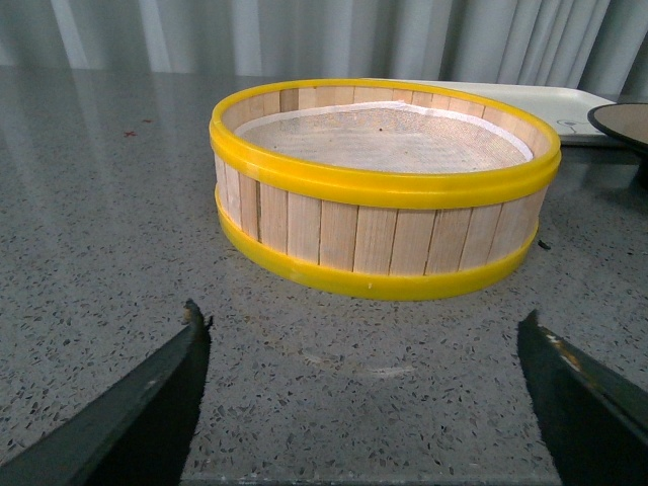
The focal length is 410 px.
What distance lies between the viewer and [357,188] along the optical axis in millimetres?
173

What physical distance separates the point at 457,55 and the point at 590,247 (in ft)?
1.886

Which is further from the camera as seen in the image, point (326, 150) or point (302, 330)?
point (326, 150)

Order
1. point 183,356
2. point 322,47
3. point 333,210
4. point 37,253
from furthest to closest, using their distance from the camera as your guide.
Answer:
1. point 322,47
2. point 37,253
3. point 333,210
4. point 183,356

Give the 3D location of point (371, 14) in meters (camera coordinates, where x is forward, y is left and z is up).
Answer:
(0.662, -0.078, 0.387)

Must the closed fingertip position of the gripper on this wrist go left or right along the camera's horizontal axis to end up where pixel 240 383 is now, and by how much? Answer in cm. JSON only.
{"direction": "left", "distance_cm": 4.1}

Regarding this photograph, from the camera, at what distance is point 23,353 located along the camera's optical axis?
0.163 m

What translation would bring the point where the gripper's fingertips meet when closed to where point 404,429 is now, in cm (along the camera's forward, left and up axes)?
(4.1, -2.0, -4.3)

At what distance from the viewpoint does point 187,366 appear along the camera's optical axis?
3.34 inches

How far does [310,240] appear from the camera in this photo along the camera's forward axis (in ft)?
0.637

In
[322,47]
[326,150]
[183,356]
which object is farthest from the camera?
[322,47]

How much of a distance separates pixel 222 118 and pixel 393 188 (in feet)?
0.411

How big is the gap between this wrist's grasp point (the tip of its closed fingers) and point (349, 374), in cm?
6.8

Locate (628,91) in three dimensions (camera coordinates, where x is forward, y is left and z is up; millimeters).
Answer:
(742, -564, 292)

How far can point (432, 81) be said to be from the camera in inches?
27.04

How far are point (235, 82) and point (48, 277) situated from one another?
53.6cm

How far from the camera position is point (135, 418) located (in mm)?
67

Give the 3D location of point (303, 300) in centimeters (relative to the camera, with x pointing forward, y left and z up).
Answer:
(20.1, 1.0, -2.5)

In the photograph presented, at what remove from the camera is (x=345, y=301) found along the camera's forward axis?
201 mm

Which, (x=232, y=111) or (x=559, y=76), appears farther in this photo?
(x=559, y=76)

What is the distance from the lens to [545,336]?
90 mm

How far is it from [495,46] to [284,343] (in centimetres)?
70.4

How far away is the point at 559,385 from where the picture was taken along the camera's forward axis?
84 millimetres

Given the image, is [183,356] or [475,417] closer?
[183,356]

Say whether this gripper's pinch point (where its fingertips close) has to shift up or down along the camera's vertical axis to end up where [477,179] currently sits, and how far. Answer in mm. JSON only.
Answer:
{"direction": "up", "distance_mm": 52}
